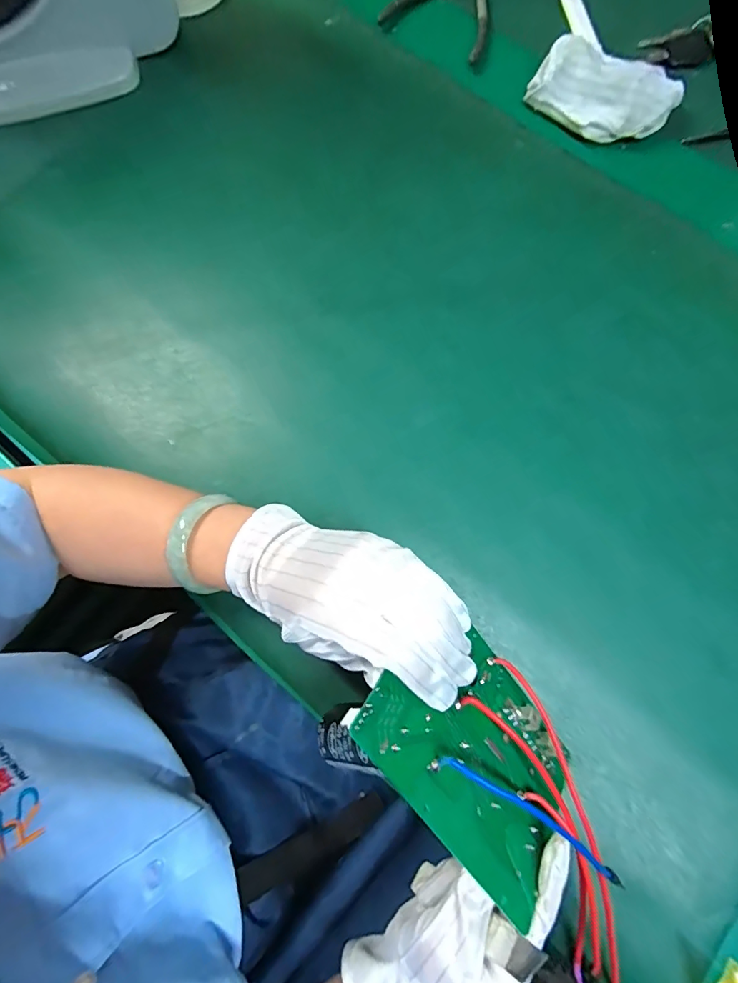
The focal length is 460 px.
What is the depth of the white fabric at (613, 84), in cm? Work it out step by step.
Edges: (536, 70), (667, 120)
Physical size ≈ 13.0 cm
Apparent size = √((667 − 536)² + (120 − 70)²) = 140 px
Distance from the camera = focal length × physical size ÷ apparent size = 460 × 13.0 ÷ 140 = 42.7 cm
